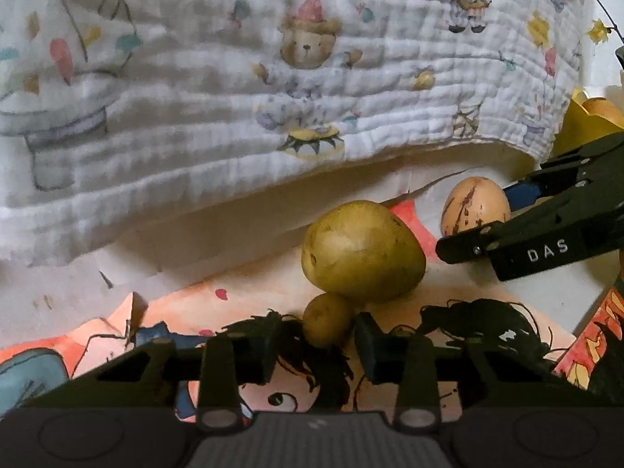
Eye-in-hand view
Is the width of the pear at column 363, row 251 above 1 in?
yes
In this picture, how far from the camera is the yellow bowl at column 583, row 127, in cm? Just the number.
24.4
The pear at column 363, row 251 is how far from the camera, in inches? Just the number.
6.4
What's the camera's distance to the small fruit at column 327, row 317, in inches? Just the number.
6.3
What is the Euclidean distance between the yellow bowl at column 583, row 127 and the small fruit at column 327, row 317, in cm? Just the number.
30.7
